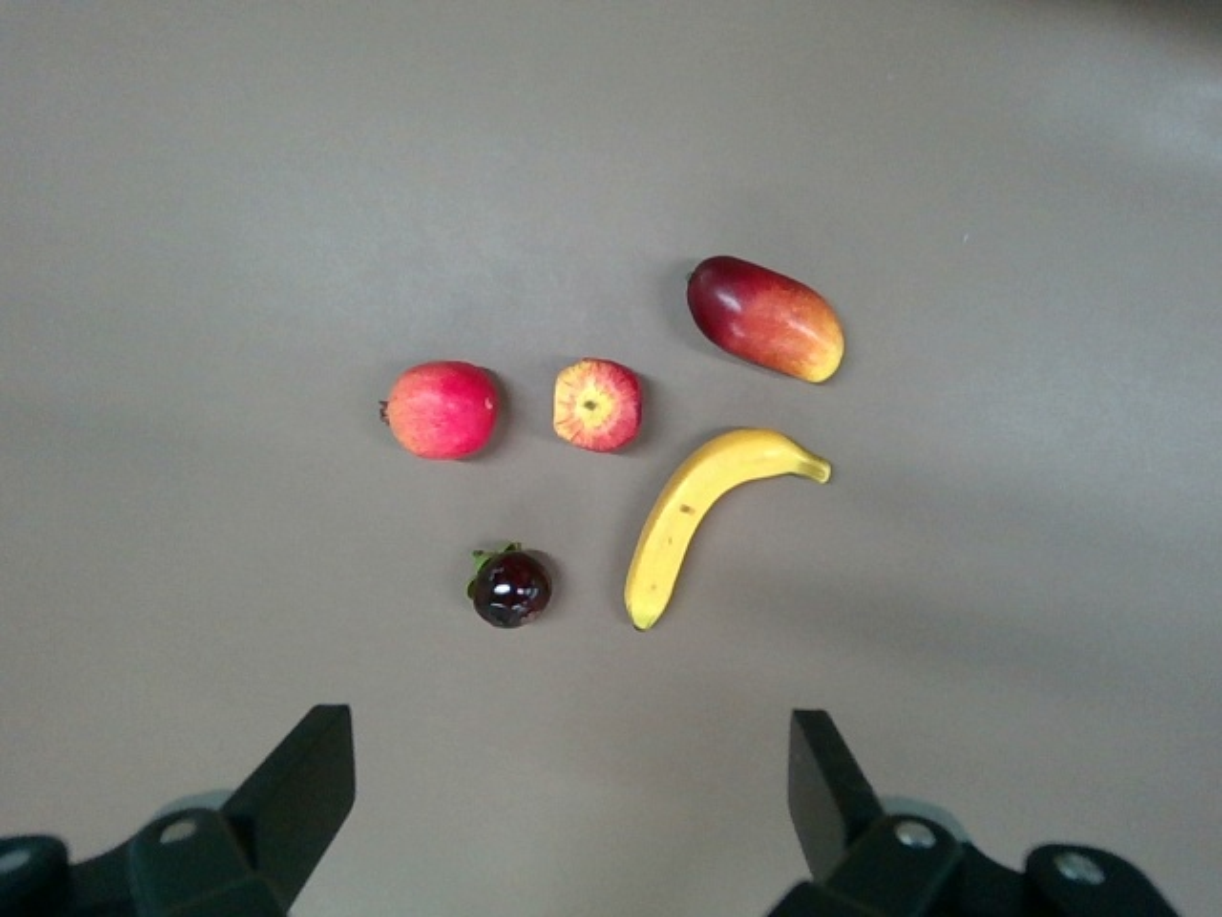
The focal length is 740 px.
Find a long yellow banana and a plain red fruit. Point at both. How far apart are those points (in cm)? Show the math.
Long yellow banana: at (739, 457), depth ≈ 54.4 cm
Plain red fruit: at (443, 405), depth ≈ 52.7 cm
Difference in the image plane ≈ 21.6 cm
Depth difference = 54.4 − 52.7 = 1.7 cm
Total distance = √(difference in the image plane² + depth difference²) = √(21.6² + 1.7²) = 21.7 cm
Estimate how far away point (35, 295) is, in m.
0.613
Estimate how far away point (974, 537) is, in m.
0.572
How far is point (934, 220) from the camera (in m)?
0.543
